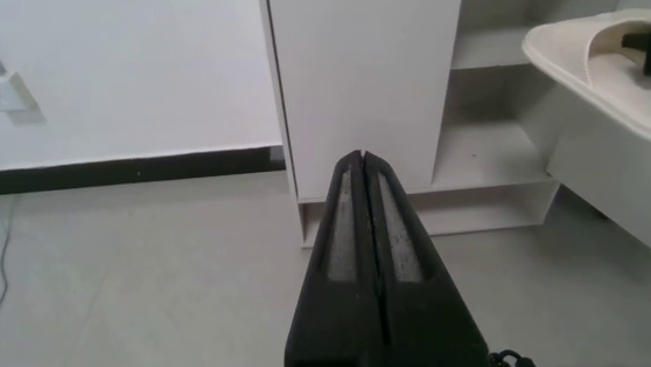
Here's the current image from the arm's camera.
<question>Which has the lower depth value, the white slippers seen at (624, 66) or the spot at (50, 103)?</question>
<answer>white slippers seen at (624, 66)</answer>
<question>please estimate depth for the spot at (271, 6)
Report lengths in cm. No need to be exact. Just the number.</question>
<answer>42</answer>
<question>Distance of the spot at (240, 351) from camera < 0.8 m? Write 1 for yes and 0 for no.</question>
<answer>1</answer>
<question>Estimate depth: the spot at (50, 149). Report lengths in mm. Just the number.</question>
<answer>797</answer>
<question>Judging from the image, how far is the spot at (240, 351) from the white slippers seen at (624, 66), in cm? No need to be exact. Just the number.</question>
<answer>59</answer>
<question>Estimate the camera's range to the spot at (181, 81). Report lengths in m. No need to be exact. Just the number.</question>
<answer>0.73</answer>
